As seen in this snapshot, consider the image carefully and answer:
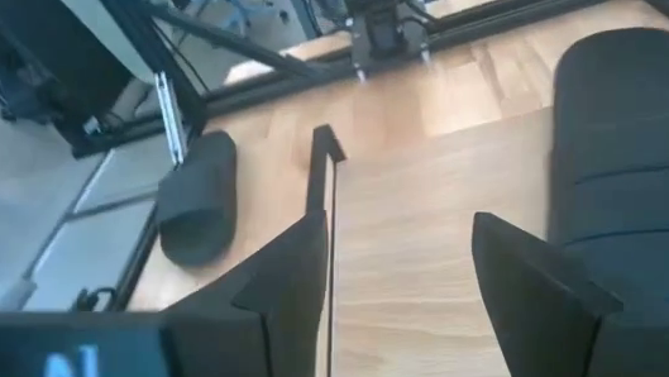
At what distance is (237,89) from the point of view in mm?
765

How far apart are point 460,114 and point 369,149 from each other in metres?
0.127

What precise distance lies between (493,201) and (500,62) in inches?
16.30

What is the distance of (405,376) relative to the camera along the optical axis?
18.3cm

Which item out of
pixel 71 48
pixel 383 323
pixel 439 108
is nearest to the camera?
pixel 383 323

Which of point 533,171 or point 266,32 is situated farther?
point 266,32

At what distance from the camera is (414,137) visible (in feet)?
1.718

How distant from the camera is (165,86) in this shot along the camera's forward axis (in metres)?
0.689

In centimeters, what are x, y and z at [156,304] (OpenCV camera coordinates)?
(-20.1, 13.1, 48.0)

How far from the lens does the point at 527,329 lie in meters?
0.077

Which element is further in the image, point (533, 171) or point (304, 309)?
point (533, 171)

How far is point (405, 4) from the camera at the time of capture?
61.0 cm

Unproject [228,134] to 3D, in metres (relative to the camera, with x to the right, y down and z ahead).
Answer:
(-0.164, -0.084, 0.641)

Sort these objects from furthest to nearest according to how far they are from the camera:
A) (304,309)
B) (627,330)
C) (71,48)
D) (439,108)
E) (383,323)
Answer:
(71,48)
(439,108)
(383,323)
(304,309)
(627,330)

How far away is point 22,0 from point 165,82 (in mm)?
2695

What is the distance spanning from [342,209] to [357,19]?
0.470m

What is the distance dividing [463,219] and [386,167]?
2.72 inches

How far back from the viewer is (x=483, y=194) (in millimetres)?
237

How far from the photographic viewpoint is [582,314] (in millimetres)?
60

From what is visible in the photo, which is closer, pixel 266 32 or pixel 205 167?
pixel 205 167

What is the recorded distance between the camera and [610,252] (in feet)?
0.441

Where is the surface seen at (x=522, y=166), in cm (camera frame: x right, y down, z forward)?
(11.4, -1.3, 24.1)

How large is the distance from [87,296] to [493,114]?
545 millimetres
